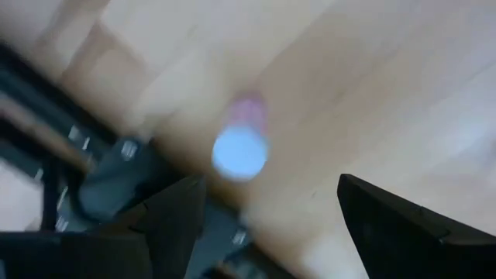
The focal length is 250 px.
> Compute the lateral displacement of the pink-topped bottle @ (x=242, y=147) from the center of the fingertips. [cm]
1.4 centimetres left
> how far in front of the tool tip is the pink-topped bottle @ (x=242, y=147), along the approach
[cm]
1.8 centimetres
